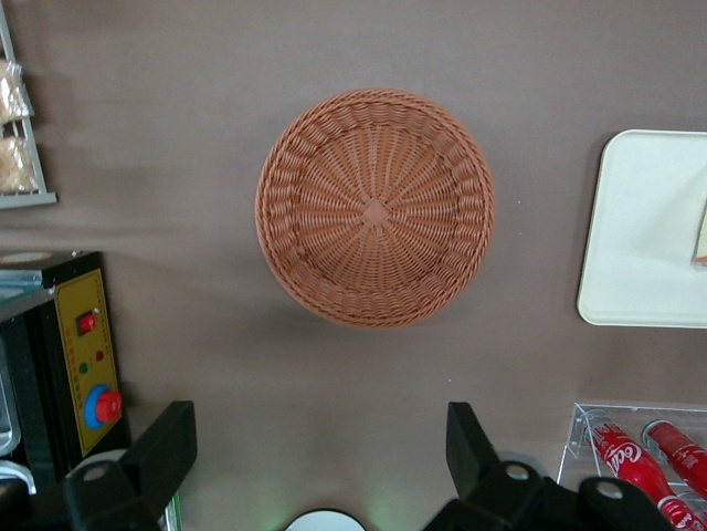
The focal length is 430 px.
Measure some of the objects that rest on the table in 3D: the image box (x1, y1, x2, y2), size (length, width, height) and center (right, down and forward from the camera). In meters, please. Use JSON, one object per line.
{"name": "brown wicker basket", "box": [255, 88, 494, 327], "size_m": [0.283, 0.282, 0.055], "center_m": [0.026, -0.069, 0.553]}

